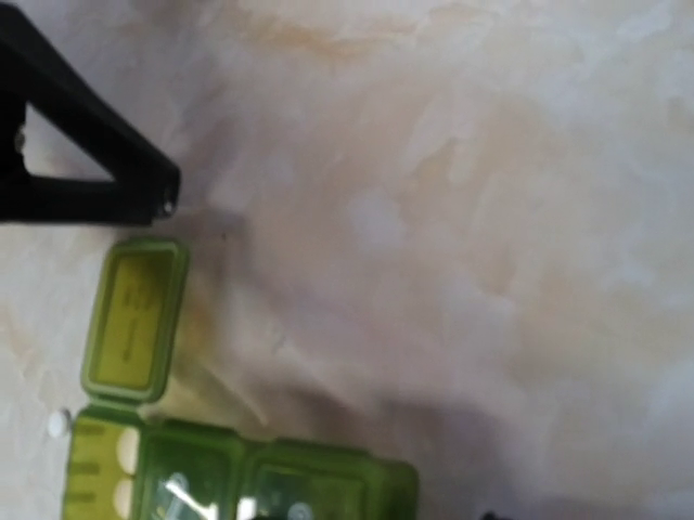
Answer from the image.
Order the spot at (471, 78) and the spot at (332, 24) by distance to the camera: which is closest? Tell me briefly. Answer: the spot at (471, 78)
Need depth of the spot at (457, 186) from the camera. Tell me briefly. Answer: Depth: 12.4 cm.
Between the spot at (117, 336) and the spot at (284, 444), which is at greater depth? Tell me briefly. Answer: My answer is the spot at (117, 336).
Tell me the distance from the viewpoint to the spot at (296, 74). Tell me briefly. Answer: The camera is 15.9 cm from the spot at (296, 74).
